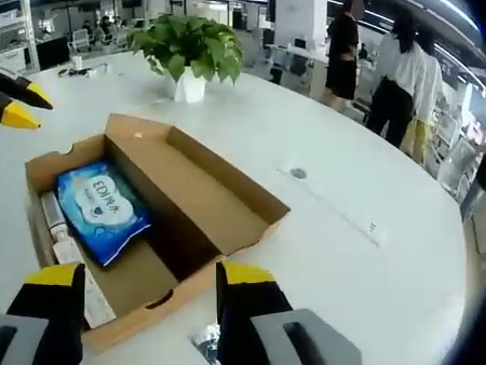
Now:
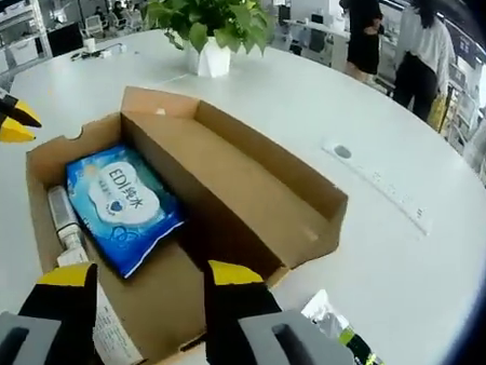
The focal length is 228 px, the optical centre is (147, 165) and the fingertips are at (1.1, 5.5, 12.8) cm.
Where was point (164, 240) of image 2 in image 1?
[135, 237]
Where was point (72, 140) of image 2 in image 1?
[64, 155]
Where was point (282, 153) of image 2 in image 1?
[234, 172]
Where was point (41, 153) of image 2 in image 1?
[36, 165]
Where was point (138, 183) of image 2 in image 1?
[117, 193]
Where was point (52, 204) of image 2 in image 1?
[45, 207]
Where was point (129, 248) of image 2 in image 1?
[107, 244]
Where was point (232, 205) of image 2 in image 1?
[189, 212]
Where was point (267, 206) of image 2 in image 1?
[218, 213]
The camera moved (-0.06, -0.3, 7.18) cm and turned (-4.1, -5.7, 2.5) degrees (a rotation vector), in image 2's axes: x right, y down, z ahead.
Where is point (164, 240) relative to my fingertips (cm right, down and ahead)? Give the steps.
Same point in image 1: (135, 237)
Lens distortion: too large to triangulate
Depth by eye ~ 25.4 cm
Right of the camera ~ 1.9 cm
Down from the camera ~ 8.7 cm
From the fingertips = (right, down, depth) - fingertips = (1.9, 8.7, 25.4) - (1.1, 5.5, 12.8) = (0.8, 3.2, 12.6) cm
Between the fingers? no
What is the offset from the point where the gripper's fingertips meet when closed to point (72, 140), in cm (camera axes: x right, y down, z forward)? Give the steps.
Same point in image 1: (64, 155)
Lens distortion: too large to triangulate
Depth by eye ~ 31.2 cm
Right of the camera ~ -10.7 cm
Down from the camera ~ -3.4 cm
From the fingertips = (right, down, depth) - fingertips = (-10.7, -3.4, 31.2) - (1.1, 5.5, 12.8) = (-11.8, -8.9, 18.4) cm
Between the fingers? no
